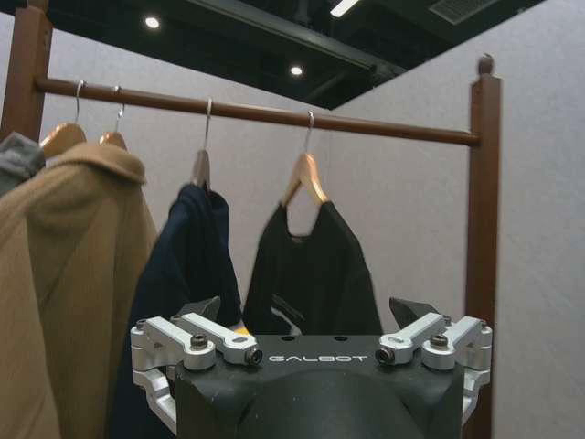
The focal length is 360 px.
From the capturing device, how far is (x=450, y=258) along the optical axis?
1.335 m

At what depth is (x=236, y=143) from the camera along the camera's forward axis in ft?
7.361

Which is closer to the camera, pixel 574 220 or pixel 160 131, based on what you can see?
pixel 574 220

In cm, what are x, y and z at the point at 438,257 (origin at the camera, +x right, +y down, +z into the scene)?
(58.1, 14.1, 136.9)

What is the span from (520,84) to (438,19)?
2985mm

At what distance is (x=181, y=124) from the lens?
2091 mm

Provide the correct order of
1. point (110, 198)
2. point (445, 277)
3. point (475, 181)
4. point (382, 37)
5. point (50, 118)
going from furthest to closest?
1. point (382, 37)
2. point (50, 118)
3. point (445, 277)
4. point (475, 181)
5. point (110, 198)

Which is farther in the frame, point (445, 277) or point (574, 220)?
point (445, 277)

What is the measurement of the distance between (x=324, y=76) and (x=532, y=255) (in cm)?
459.3

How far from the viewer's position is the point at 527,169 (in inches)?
46.61

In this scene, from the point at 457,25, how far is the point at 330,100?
2005 mm

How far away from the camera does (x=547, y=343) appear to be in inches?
43.22

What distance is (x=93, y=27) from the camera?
4.087 metres

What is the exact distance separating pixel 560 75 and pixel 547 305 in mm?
739

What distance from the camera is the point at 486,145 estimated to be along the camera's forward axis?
2.109 feet

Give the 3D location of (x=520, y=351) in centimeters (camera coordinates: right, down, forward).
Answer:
(75.8, 42.6, 114.7)

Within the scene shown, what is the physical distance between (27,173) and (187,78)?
183.7 cm

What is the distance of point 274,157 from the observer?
2.360 metres

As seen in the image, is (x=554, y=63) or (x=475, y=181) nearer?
(x=475, y=181)

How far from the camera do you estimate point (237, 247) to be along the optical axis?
2.236 metres

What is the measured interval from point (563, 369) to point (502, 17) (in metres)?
3.575

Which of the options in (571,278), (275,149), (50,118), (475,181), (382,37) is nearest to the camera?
(475,181)

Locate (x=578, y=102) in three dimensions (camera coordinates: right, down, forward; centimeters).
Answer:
(90.9, -36.9, 110.5)
